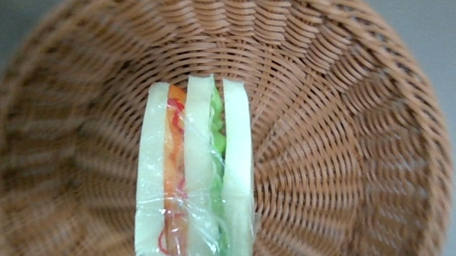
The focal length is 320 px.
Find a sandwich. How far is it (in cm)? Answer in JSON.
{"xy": [195, 198], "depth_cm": 12.1}
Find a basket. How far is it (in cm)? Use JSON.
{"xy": [353, 172], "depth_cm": 23.9}
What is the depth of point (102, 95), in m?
0.226
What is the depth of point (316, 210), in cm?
24.3
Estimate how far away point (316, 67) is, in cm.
22.1
